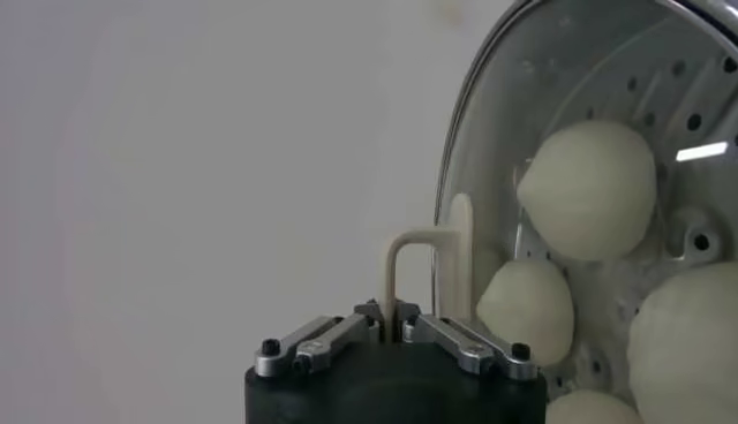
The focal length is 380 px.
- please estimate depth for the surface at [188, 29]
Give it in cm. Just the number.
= 48.3
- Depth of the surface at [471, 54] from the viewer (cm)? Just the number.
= 51.8
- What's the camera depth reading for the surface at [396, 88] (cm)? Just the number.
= 51.4
